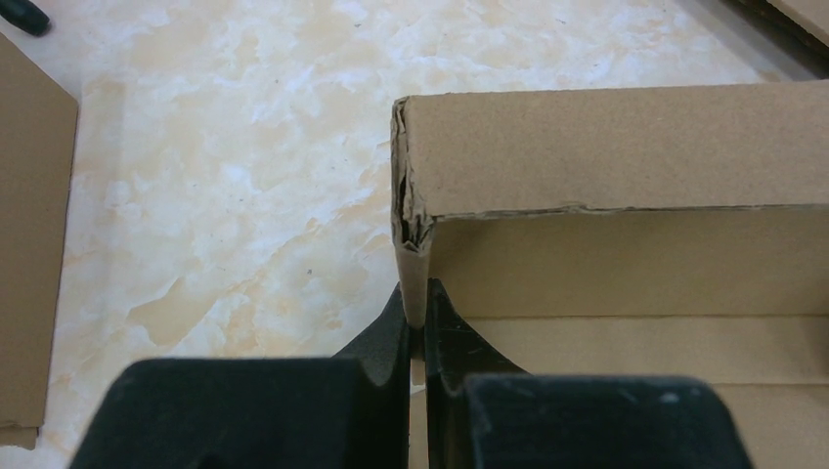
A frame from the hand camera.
Looking down the gripper's axis, how far ahead of the tips is the plain brown corrugated paper box at column 38, row 109?
=> 11 centimeters
What's the lateral misalignment of the plain brown corrugated paper box at column 38, row 109 relative to the jaws?
=> left: 20 centimeters
